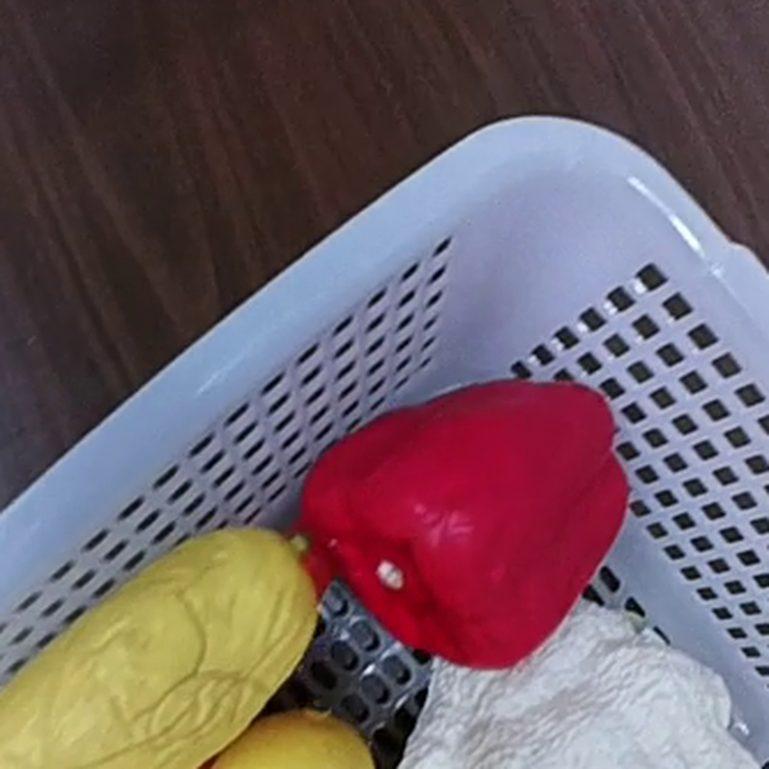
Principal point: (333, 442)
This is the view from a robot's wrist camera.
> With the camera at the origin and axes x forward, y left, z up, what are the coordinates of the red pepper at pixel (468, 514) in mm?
(182, -32, -17)
